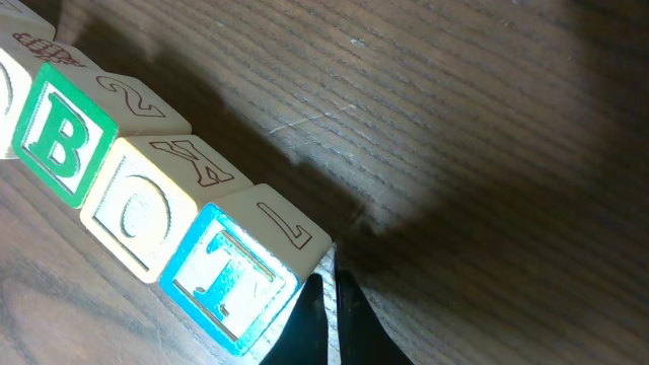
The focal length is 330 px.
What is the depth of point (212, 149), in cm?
10.6
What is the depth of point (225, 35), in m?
0.103
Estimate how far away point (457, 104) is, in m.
0.088
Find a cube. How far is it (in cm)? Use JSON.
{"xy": [254, 247], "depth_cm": 7.8}
